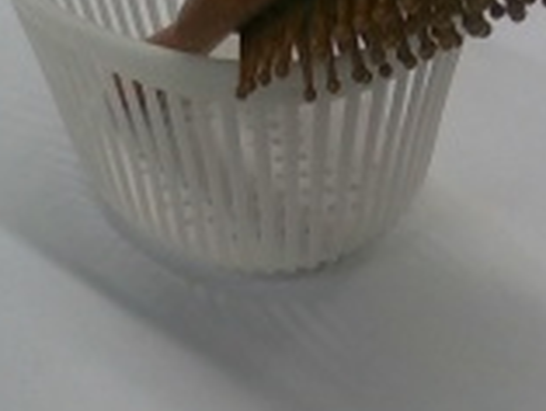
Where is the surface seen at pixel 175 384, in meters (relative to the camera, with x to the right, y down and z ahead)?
(-0.030, 0.054, 0.225)

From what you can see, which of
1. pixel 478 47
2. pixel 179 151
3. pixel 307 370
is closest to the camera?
pixel 179 151

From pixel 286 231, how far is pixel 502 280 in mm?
74

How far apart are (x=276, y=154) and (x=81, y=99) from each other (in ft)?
0.192

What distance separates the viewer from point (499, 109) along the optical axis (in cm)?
29.0

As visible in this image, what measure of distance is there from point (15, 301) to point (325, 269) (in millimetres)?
103

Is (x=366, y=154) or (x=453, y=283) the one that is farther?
(x=453, y=283)

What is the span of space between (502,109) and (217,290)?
0.425ft

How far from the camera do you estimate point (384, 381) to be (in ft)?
0.730

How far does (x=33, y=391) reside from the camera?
22.5cm

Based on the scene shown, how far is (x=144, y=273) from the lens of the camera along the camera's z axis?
25.1cm

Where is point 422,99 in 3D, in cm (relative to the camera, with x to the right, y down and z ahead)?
(4.0, -2.8, 20.7)

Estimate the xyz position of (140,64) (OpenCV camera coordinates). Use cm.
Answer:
(-3.1, -3.2, 18.0)

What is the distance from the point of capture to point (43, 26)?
198 millimetres

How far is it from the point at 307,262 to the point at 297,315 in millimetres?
17

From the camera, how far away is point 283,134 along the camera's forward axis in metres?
0.191

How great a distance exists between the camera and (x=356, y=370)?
0.225 m

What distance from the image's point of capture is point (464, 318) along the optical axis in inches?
9.26

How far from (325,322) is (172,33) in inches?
4.01

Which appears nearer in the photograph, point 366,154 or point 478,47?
point 366,154

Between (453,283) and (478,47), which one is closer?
(453,283)

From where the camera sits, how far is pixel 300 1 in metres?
0.148

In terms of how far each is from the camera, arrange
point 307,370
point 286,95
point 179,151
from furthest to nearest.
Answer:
point 307,370
point 179,151
point 286,95
